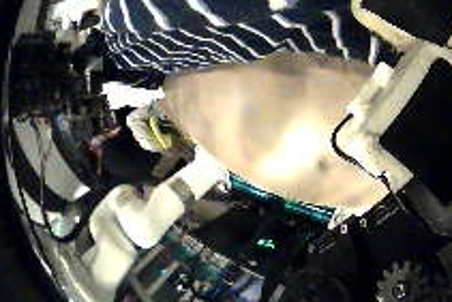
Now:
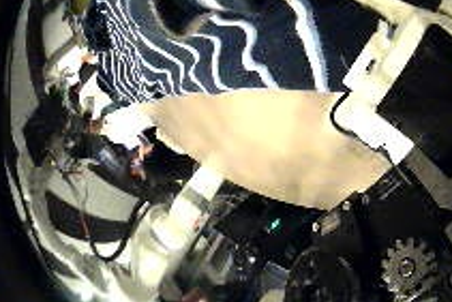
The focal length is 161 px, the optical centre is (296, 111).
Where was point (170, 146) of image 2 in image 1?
[135, 136]
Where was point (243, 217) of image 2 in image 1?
[228, 228]
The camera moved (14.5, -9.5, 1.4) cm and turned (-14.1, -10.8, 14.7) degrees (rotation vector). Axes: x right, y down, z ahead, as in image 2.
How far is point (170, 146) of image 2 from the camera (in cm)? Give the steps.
Same point in image 1: (135, 136)
Lens distortion: too large to triangulate
Depth by eye: about 130.4 cm
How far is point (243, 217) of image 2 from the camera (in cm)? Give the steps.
Same point in image 1: (228, 228)
Lens distortion: too large to triangulate
Depth by eye: about 47.2 cm
